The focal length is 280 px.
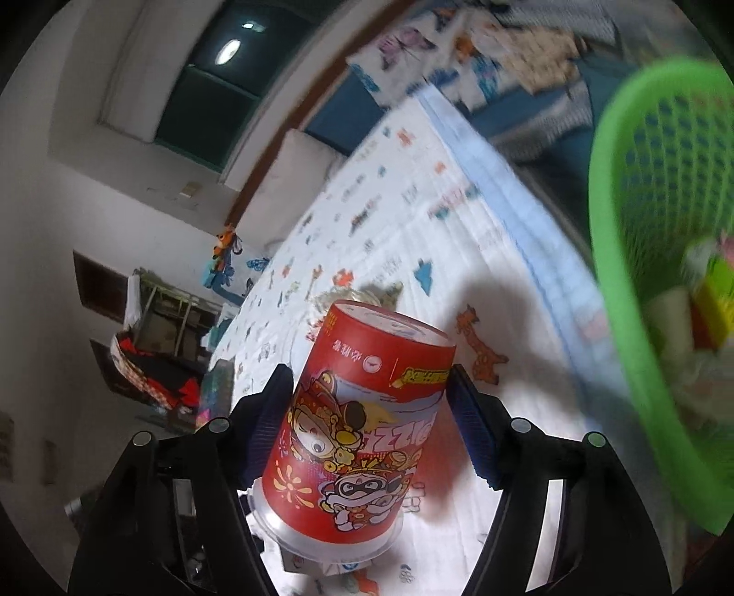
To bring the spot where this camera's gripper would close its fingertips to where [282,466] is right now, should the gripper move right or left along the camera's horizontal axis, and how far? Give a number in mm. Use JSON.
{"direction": "left", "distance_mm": 37}

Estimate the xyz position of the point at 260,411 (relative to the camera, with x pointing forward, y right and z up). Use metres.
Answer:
(0.086, -0.037, -0.039)

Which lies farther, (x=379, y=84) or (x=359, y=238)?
(x=379, y=84)

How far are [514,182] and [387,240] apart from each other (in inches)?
5.62

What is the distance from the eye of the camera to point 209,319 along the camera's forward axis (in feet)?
6.689

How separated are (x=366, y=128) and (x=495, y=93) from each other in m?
0.538

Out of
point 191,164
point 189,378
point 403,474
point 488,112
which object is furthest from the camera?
point 191,164

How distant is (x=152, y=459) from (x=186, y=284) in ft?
7.087

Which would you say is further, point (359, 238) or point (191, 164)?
point (191, 164)

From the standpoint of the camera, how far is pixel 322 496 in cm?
9.1

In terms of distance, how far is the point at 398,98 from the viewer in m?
0.822

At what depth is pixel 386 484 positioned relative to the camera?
0.096 meters

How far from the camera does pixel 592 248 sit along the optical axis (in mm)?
103

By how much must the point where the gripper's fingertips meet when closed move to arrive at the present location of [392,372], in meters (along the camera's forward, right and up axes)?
(-0.034, 0.007, 0.010)

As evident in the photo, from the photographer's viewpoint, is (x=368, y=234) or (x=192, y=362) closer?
(x=368, y=234)

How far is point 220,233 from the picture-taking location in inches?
61.45

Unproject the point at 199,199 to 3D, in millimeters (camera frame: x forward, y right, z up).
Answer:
(1588, -1149, 655)

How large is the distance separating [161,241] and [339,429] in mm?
1970

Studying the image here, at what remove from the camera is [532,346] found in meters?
0.135

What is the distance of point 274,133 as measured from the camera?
5.183 feet

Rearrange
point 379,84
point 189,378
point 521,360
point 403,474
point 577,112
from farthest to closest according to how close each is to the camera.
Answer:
1. point 189,378
2. point 379,84
3. point 577,112
4. point 521,360
5. point 403,474

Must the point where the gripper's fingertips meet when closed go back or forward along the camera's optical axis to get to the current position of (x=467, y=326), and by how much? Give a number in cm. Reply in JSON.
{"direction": "forward", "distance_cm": 4.6}

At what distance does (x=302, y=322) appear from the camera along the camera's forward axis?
378 millimetres

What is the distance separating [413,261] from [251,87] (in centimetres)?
200.1

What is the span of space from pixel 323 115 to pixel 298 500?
120.7 centimetres

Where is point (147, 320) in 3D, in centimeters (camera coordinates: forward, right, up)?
(173.4, -176.2, -19.7)

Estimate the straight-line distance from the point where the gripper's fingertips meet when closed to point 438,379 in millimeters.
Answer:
36
